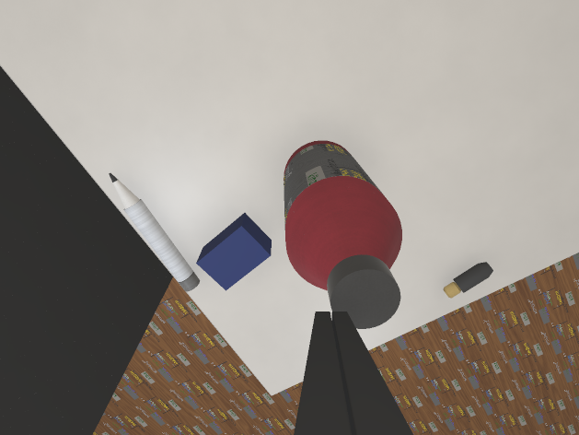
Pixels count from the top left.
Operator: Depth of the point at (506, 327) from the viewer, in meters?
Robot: Close to 1.256 meters.
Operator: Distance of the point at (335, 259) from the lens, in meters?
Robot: Somewhere near 0.175 meters.
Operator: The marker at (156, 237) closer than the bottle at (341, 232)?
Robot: no
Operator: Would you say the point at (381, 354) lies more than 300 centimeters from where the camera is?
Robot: no
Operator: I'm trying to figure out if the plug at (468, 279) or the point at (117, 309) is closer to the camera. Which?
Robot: the plug at (468, 279)
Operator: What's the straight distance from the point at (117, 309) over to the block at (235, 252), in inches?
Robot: My estimate is 22.1 inches.
